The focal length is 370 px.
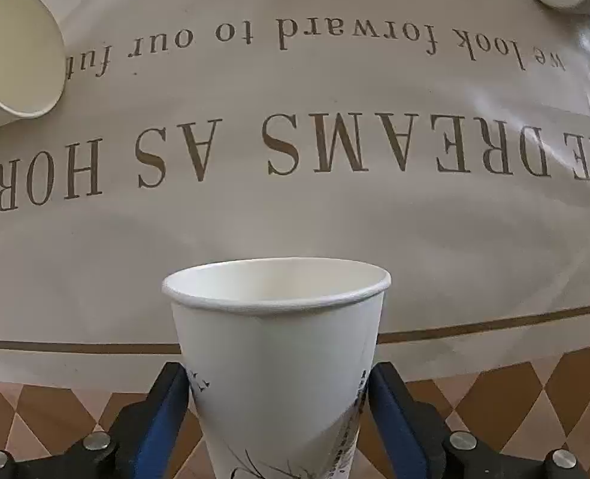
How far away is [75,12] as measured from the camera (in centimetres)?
16.3

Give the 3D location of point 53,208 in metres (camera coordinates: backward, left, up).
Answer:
(-0.158, 0.122, 0.018)

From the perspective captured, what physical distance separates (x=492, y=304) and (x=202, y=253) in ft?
0.462

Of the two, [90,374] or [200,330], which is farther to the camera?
[90,374]

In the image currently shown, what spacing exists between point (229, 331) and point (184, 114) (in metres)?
0.116

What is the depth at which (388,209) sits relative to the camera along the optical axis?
6.38 inches

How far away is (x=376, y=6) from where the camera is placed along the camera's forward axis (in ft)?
0.547

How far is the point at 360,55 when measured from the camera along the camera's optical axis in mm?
165

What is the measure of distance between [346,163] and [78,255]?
0.441 feet

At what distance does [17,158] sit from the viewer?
6.24 inches

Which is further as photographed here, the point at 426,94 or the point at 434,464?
the point at 426,94

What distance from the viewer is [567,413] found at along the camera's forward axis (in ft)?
0.528

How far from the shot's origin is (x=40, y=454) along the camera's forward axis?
15.1cm

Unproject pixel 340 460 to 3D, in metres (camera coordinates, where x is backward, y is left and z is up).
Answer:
(-0.102, -0.016, -0.070)

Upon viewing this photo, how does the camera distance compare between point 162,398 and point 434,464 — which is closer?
point 434,464

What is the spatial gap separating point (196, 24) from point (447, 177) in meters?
0.147

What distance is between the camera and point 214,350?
0.298ft

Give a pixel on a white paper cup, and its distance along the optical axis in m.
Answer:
[278, 380], 0.088 m

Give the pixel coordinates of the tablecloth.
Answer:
(332, 224)
